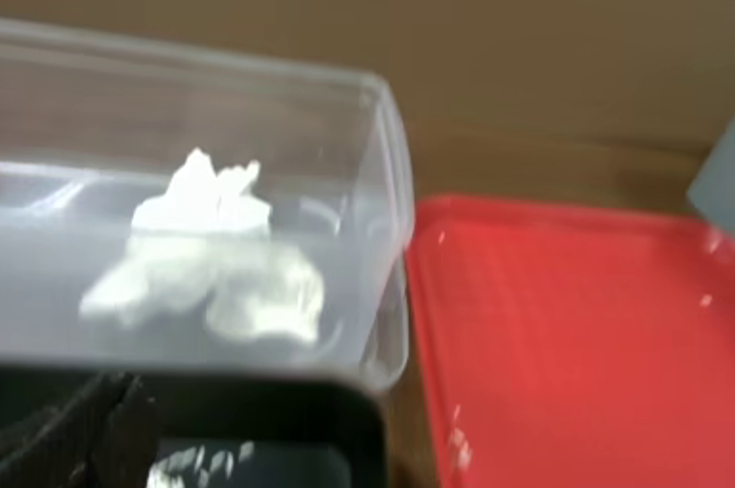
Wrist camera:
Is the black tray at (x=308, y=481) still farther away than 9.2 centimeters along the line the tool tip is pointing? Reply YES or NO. YES
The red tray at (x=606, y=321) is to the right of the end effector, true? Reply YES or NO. YES
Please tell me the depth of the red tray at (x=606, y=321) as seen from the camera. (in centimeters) The estimated depth of the red tray at (x=606, y=321) from the camera is 41.7 centimeters.
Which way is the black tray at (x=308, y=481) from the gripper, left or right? The lateral correction needed for the black tray at (x=308, y=481) is to the left.
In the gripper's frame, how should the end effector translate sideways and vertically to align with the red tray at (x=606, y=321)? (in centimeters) To center the red tray at (x=606, y=321) on the tool axis, the gripper moves 10.4 centimeters right and 19.3 centimeters down.
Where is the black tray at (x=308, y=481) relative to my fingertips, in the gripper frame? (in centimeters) The TCP reaches the black tray at (x=308, y=481) after a tool-frame translation of 6.5 centimeters left, 17.1 centimeters down and 12.2 centimeters forward.
